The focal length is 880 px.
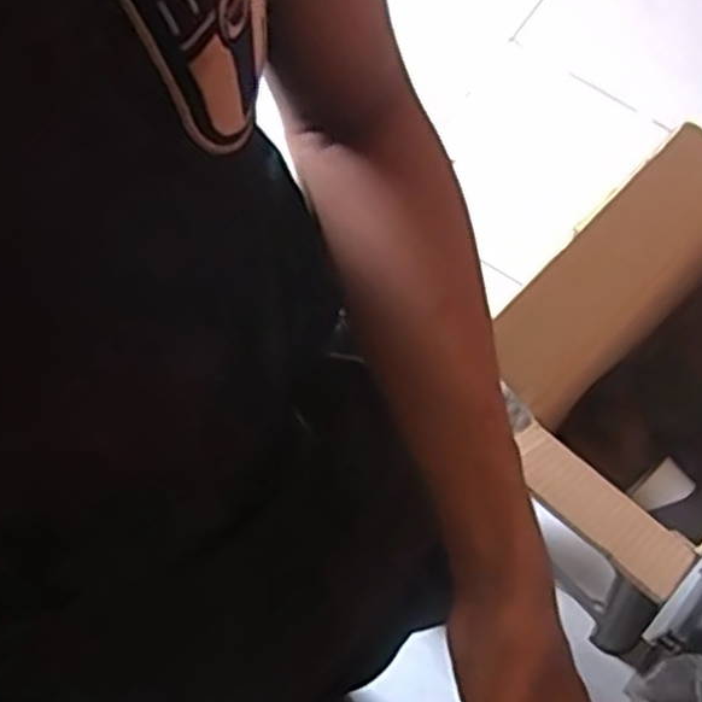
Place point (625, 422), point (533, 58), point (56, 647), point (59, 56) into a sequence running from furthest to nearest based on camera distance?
1. point (533, 58)
2. point (625, 422)
3. point (56, 647)
4. point (59, 56)

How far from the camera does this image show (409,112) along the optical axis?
41.5cm

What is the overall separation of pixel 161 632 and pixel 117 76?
0.779 ft

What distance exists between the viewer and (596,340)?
34.36 inches

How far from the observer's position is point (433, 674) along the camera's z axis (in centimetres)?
123.9

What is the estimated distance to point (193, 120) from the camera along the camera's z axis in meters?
0.275

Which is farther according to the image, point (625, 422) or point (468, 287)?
point (625, 422)

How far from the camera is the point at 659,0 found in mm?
1689

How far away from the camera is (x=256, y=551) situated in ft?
1.336

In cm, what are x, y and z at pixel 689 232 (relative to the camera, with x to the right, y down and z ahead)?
(31.8, -11.1, 80.9)

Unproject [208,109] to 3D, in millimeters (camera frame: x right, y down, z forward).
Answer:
(-37, -66, 276)

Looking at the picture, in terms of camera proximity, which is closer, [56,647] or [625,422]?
[56,647]

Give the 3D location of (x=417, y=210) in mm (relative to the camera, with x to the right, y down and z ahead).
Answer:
(32, -60, 405)

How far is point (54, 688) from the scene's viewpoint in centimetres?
39.2

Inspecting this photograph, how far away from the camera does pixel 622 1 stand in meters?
1.700

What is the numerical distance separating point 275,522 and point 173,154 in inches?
7.28

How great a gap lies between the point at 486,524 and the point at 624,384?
21.62 inches

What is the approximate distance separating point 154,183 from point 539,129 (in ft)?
4.817

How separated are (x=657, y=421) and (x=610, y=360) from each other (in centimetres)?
8.3

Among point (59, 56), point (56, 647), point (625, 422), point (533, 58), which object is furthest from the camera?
point (533, 58)

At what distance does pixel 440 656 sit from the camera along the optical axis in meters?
1.243

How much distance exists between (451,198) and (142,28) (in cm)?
19.0
